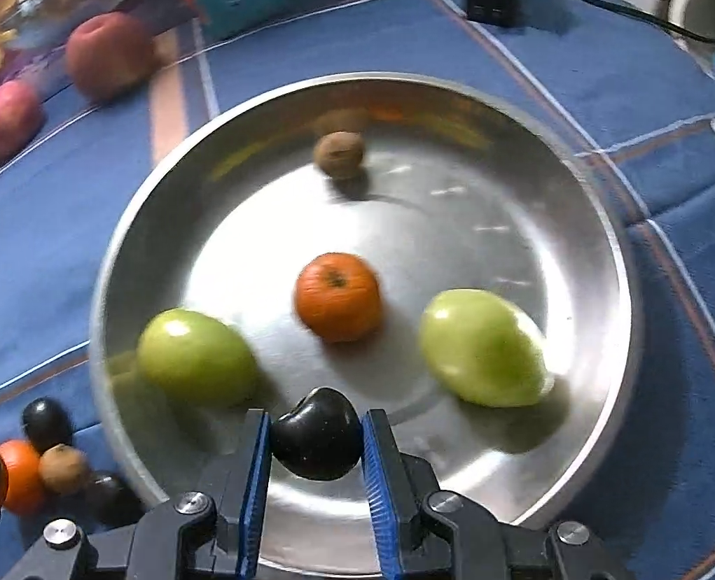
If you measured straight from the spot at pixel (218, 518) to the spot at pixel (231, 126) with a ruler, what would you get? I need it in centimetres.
19.4 cm

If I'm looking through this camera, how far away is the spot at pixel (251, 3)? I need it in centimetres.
28.5 cm

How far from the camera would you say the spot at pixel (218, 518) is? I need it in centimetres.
7.2 cm

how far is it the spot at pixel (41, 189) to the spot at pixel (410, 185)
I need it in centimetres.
27.3 cm

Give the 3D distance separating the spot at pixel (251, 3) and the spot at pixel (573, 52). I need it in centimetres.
24.9 cm

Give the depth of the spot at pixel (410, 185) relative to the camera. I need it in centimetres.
21.3 cm

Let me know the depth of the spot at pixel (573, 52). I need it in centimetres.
24.9 cm

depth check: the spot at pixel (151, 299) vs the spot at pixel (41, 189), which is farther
The spot at pixel (41, 189)

